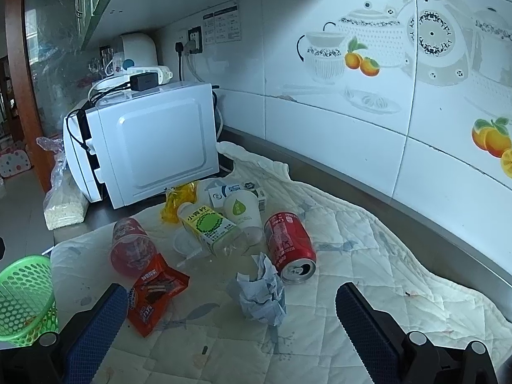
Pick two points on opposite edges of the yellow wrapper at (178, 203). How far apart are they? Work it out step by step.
Physical size: about 8.5 cm
Opposite edges: (173, 223), (185, 184)
Apparent size = sqrt((185 - 173)^2 + (223 - 184)^2) = 41 px
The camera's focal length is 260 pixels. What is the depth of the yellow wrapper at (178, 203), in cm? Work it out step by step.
Distance from the camera = focal length * physical size / apparent size = 260 * 8.5 / 41 = 53.9 cm
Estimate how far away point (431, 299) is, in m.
0.301
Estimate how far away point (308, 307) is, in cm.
34.2
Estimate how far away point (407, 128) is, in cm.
29.3
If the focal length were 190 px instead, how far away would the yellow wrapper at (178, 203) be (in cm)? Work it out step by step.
Distance from the camera = focal length * physical size / apparent size = 190 * 8.5 / 41 = 39.4 cm
